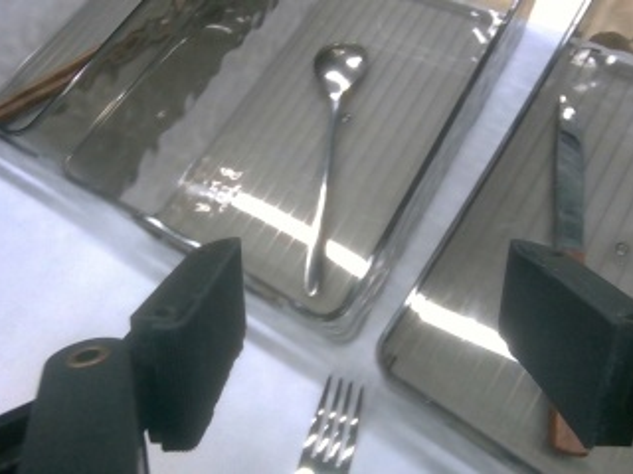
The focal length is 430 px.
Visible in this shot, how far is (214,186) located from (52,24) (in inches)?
8.50

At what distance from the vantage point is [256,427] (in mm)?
223

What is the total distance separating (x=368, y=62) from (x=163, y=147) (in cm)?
15.4

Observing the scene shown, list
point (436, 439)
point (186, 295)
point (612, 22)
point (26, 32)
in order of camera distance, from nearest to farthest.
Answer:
point (186, 295)
point (436, 439)
point (612, 22)
point (26, 32)

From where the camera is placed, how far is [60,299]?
0.269 m

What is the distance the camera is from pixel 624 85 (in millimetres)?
264

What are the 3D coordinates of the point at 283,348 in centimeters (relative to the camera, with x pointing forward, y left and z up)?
(23.6, 1.8, -6.1)

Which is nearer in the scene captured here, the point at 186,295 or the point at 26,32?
the point at 186,295

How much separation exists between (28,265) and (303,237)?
179mm

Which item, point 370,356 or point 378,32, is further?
point 378,32

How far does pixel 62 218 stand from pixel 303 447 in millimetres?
214

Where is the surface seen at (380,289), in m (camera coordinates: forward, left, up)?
(0.237, -0.036, -0.029)

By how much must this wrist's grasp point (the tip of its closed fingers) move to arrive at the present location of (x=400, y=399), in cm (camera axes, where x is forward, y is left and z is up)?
(10.5, -2.9, -7.6)

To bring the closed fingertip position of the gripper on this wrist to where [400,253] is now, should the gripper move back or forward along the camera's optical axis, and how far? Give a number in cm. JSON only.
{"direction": "forward", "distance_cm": 13.1}

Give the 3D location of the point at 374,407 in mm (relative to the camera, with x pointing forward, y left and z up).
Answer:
(217, -30, -87)

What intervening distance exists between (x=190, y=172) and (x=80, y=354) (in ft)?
0.763

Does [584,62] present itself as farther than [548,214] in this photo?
Yes

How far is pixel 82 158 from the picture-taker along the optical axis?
0.212m

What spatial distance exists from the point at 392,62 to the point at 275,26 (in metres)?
0.093

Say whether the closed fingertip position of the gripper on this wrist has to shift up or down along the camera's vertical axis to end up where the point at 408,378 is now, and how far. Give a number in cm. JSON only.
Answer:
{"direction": "down", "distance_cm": 6.6}

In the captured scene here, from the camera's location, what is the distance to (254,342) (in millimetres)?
240

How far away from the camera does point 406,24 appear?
0.308 meters

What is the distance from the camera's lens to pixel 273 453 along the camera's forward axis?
217 millimetres

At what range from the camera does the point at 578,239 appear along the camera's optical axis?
0.749 ft

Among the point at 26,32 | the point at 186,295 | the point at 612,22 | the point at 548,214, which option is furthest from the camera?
the point at 26,32

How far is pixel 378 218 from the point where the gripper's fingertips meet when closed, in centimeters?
14.6

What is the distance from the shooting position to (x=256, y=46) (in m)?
0.313
